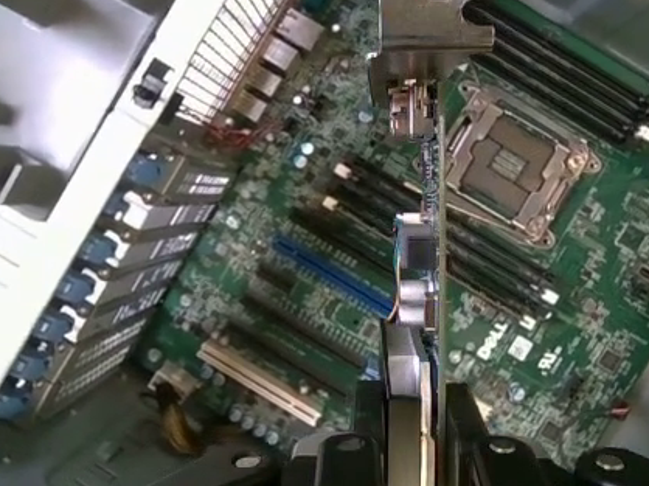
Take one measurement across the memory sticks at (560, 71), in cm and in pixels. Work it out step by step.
True size ≈ 3.5 cm
Opposite edges: (543, 101), (572, 51)
Size in the image = √((572 - 543)² + (101 - 51)²) = 58 px
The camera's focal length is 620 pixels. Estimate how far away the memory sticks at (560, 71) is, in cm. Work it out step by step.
Depth = focal length · true size / size in the image = 620 · 3.5 / 58 = 37.4 cm
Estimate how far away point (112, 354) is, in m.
0.352
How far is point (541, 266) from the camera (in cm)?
38.5
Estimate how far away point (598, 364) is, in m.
0.388
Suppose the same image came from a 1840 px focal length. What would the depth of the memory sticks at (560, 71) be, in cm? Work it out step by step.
Depth = focal length · true size / size in the image = 1840 · 3.5 / 58 = 111.0 cm
